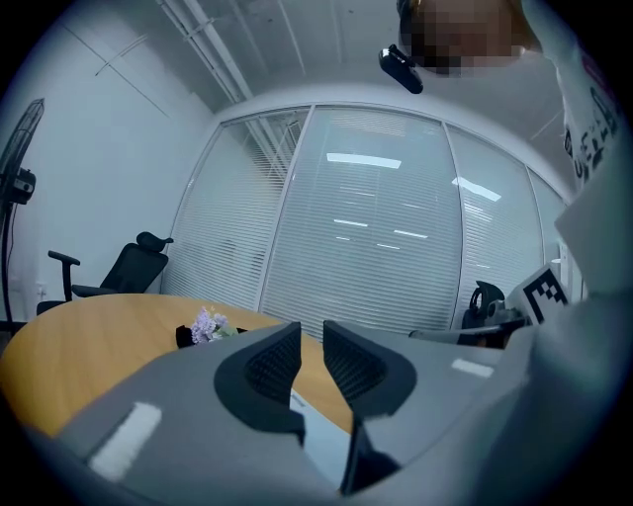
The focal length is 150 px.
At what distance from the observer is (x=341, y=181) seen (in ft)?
2.743

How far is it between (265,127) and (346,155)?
0.804 meters

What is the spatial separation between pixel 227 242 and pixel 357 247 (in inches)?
32.01

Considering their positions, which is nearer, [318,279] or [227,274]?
[318,279]

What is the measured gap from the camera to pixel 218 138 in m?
1.188

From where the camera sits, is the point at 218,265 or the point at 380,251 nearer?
the point at 380,251

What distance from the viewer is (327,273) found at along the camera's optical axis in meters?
0.771

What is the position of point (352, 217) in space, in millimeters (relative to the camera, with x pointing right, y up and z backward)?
(224, 176, -791)

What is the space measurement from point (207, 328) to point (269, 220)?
68.7cm

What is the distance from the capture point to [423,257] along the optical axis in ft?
2.235

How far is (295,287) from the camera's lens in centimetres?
79.2

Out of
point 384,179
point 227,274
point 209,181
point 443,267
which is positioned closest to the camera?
point 443,267

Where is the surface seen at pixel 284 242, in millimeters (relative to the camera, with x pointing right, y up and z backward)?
(-157, 42, -844)

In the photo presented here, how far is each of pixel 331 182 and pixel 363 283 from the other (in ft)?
1.990

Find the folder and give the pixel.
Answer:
(319, 437)

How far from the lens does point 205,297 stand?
0.889 meters

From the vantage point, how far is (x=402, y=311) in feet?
2.169

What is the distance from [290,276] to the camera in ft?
2.650
